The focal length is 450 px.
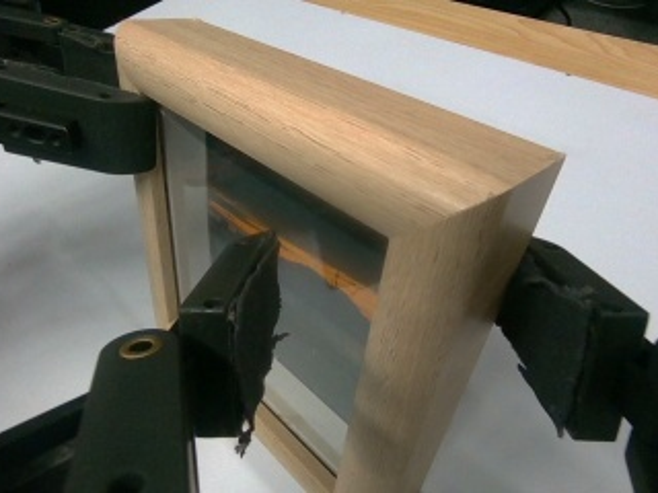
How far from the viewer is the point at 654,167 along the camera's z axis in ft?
0.71

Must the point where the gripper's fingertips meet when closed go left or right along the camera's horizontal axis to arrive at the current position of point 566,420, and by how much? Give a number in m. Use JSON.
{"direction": "right", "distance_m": 0.026}

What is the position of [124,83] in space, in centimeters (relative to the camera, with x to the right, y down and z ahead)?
(-5.2, -4.1, 11.5)

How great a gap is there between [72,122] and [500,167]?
11.0 cm

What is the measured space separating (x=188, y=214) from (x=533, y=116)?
213 mm

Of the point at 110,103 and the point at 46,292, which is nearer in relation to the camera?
the point at 110,103

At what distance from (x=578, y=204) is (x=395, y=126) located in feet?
0.58

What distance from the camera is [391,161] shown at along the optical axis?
0.06 metres

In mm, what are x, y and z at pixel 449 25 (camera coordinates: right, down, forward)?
(104, -190, 379)

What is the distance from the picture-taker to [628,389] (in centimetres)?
6.5

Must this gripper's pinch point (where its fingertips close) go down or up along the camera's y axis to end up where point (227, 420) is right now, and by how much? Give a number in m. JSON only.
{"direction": "down", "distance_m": 0.021}

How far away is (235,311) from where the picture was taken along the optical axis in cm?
7.0

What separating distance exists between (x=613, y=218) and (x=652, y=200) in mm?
23

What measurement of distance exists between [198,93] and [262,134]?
2.1 centimetres

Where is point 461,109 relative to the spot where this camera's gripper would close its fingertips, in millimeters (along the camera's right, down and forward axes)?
(68, -90, 158)

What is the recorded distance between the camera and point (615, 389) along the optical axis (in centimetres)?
6.7

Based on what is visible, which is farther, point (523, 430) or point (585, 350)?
point (523, 430)

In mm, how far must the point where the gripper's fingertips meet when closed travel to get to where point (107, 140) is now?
80

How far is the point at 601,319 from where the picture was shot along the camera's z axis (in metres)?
0.06

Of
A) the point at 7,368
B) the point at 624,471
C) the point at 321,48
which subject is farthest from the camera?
the point at 321,48

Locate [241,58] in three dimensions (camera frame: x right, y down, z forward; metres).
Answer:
(-0.018, -0.039, 0.094)

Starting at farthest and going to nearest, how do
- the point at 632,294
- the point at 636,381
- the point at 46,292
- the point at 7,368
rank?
1. the point at 46,292
2. the point at 7,368
3. the point at 632,294
4. the point at 636,381

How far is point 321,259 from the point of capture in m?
0.09

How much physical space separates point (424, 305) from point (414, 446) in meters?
0.03

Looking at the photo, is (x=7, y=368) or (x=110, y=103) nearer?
(x=110, y=103)

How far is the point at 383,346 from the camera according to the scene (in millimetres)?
74

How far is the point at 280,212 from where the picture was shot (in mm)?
92
